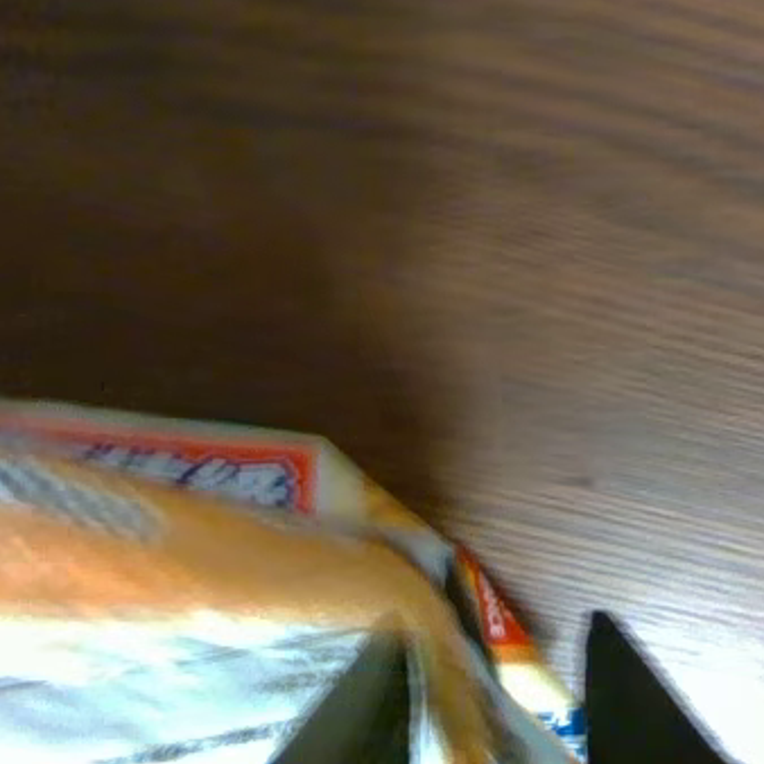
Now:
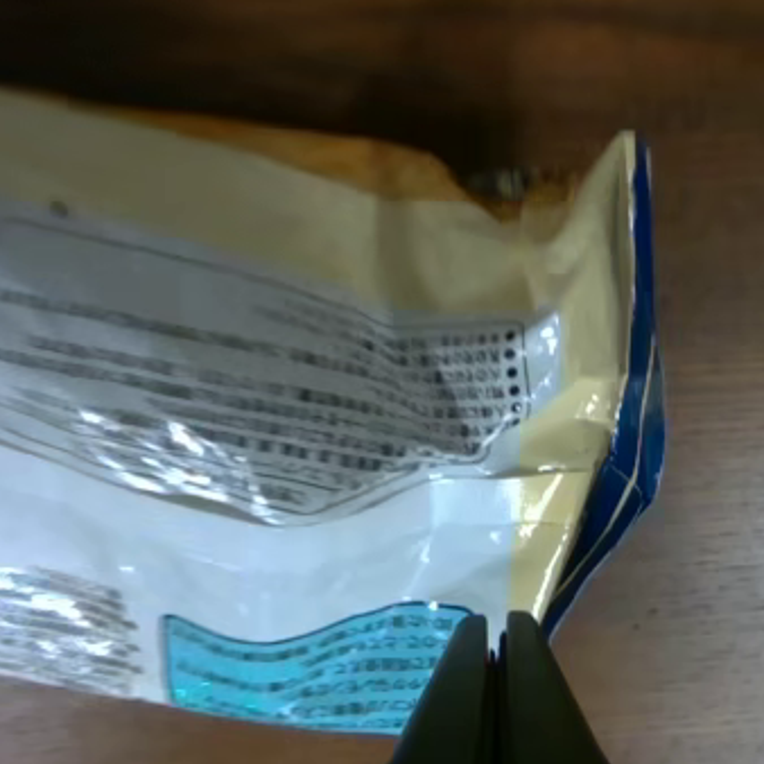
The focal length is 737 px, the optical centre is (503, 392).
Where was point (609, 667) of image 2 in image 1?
out of view
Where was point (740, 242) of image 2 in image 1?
out of view
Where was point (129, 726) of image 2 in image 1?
out of view
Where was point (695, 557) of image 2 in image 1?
hidden
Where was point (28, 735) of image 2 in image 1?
out of view
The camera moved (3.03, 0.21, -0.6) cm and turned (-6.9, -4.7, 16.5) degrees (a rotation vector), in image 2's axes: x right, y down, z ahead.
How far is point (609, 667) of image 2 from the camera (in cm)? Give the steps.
In image 1: out of view, so can't triangulate
Depth ≈ 19.2 cm
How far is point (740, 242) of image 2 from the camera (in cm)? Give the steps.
In image 1: out of view, so can't triangulate
Depth ≈ 15.1 cm
